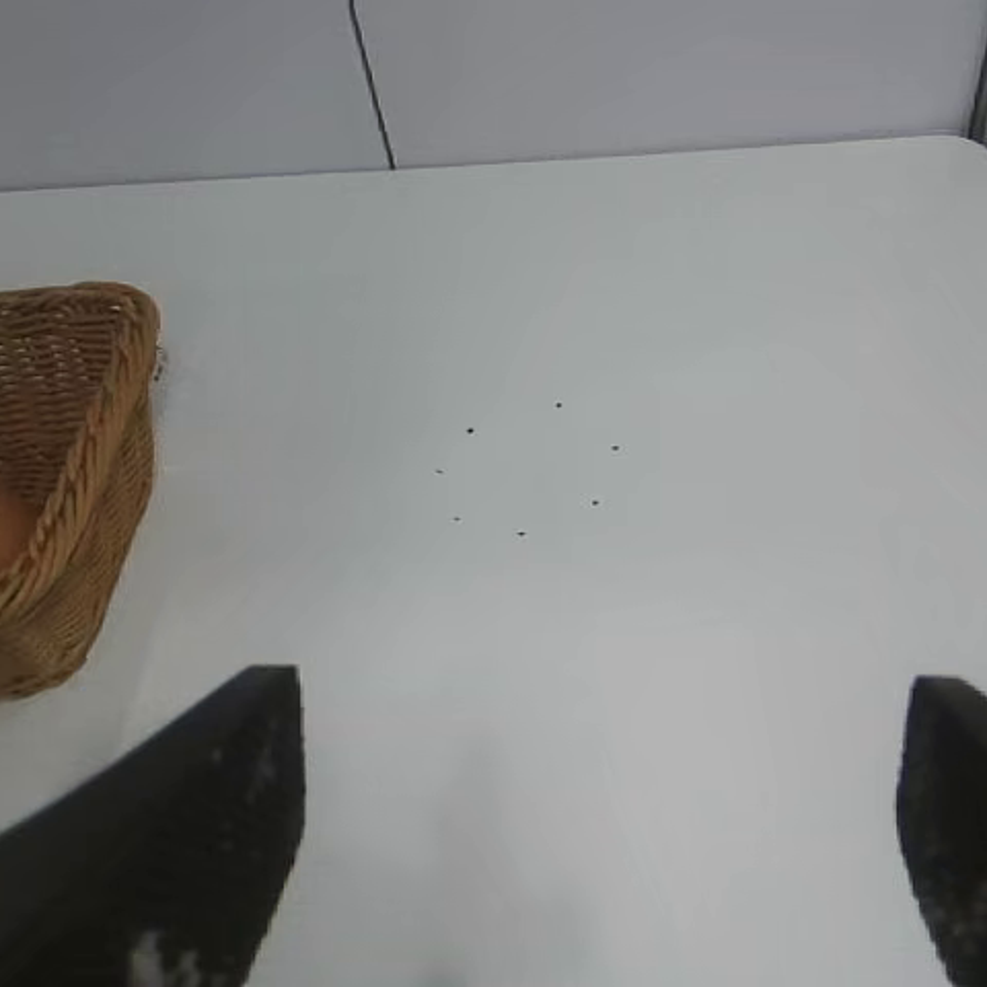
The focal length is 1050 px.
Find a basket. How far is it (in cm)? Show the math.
Location: (46, 369)
Opposite edges: (48, 288), (48, 685)
Apparent size = 685 - 288 = 397 px
Actual size ≈ 17.6 cm
Distance = focal length * actual size / apparent size = 1050 * 17.6 / 397 = 46.5 cm
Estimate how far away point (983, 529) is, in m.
0.456
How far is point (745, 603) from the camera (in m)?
0.436
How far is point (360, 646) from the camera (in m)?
0.433
